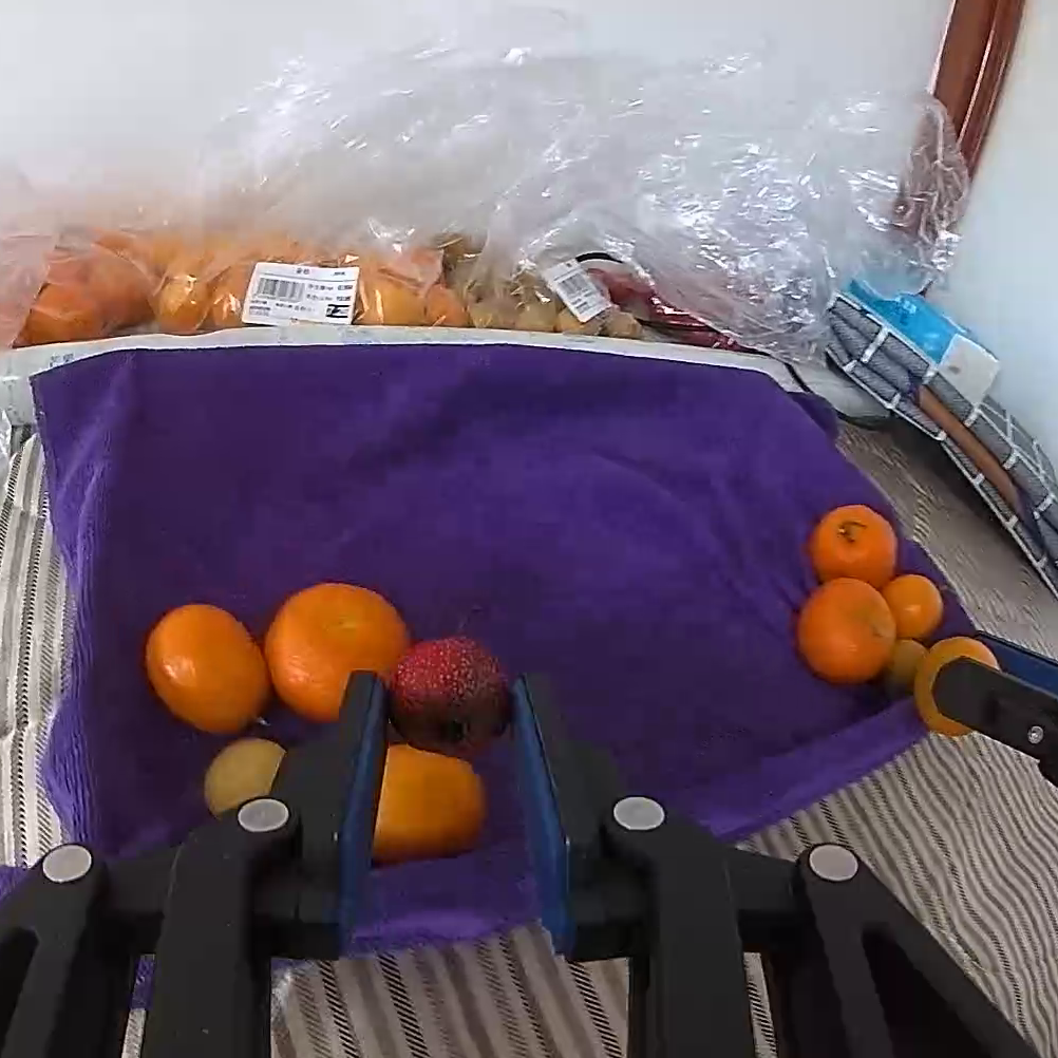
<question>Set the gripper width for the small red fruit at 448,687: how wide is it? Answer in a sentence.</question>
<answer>The real width of the small red fruit at 448,687 is roughly 0.021 meters.</answer>
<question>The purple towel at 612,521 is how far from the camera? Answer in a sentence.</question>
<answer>From the viewpoint of this photo, the purple towel at 612,521 is 0.259 meters away.</answer>
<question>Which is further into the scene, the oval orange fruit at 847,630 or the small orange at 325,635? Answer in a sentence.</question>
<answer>In this photo, of the oval orange fruit at 847,630 and the small orange at 325,635, the more distant one is the oval orange fruit.</answer>
